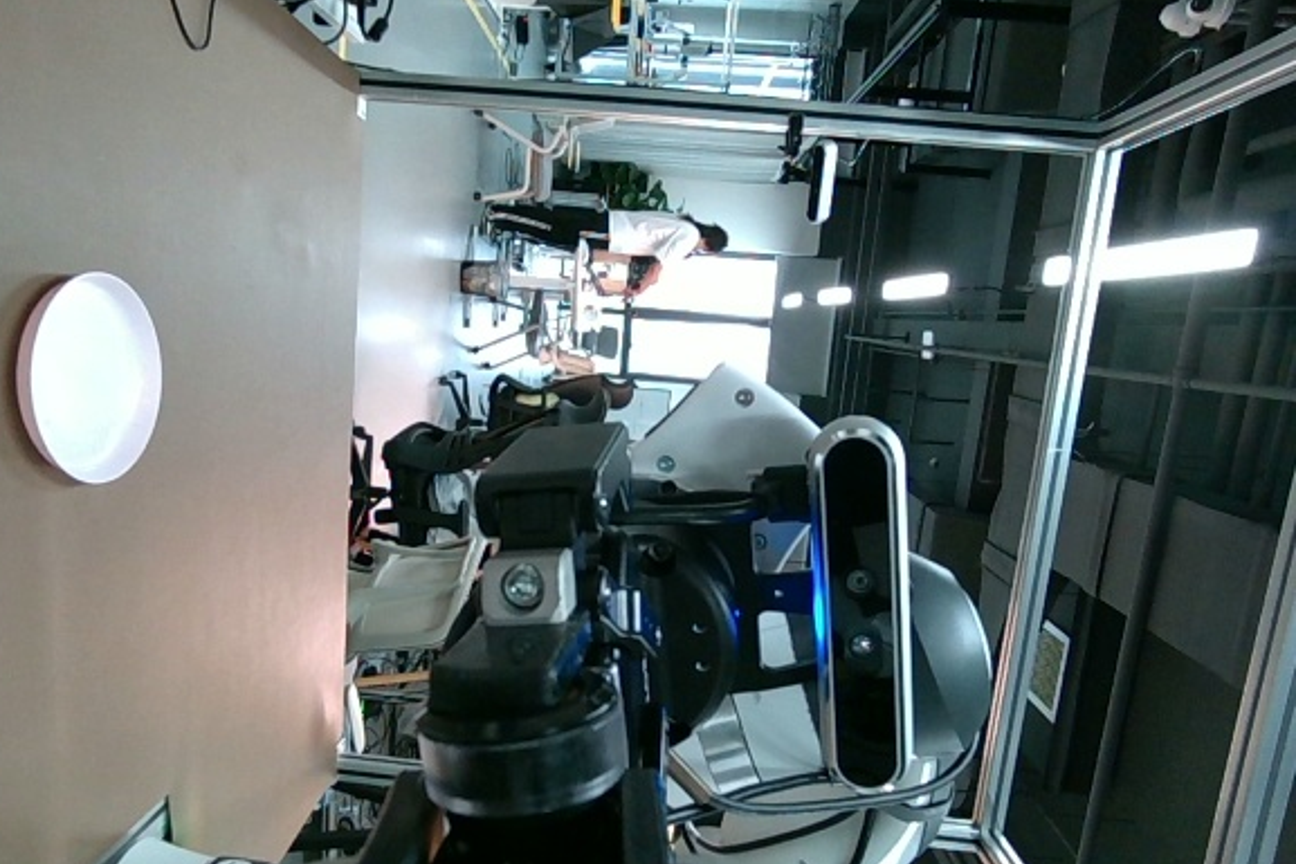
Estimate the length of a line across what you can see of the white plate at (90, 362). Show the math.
Actual size: about 18.0 cm
Opposite edges: (88, 274), (88, 481)
Size in pixels = 481 - 274 = 207 px
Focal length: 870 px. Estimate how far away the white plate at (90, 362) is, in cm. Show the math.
Distance from the camera = focal length * actual size / size in pixels = 870 * 18.0 / 207 = 75.7 cm
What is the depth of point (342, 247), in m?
1.381
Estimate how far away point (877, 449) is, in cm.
25.3
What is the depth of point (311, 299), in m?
1.274
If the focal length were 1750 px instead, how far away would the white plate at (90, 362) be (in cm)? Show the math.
Distance from the camera = focal length * actual size / size in pixels = 1750 * 18.0 / 207 = 152.2 cm
